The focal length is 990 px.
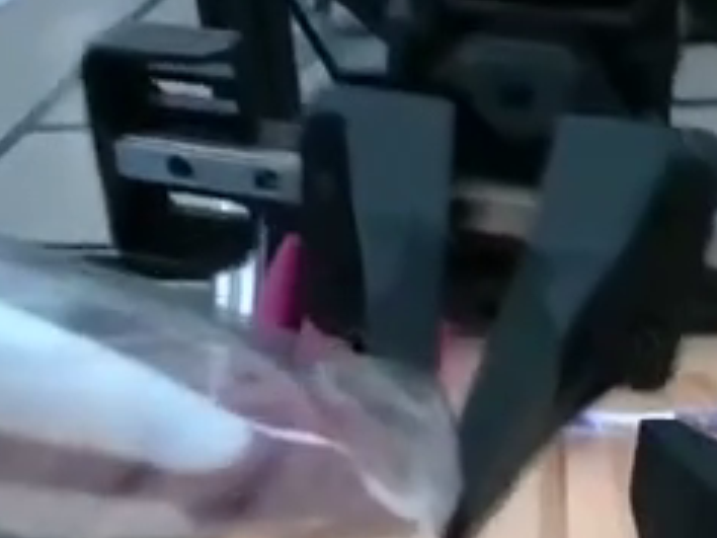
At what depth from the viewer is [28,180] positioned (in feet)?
9.016

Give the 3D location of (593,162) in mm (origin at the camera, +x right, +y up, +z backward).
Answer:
(40, 18, -173)

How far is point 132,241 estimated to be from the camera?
23.3cm

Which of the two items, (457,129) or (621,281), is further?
(457,129)

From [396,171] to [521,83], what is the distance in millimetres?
36

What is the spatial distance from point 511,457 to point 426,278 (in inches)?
1.29

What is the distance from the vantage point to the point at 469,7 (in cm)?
19.4

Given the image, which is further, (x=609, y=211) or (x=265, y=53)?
(x=265, y=53)

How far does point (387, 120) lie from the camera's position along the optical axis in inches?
7.13

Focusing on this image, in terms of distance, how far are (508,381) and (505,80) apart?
7.0cm

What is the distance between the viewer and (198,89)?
0.703 ft

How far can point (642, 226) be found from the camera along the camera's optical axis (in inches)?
6.67

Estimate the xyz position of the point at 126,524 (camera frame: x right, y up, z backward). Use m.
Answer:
(-0.017, -0.019, -0.071)

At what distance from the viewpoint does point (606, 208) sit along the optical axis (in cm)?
17.0

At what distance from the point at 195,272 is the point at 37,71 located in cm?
345.4

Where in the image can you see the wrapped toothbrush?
(372, 439)

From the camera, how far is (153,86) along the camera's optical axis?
21.2cm

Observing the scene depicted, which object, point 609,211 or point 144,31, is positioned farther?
point 144,31
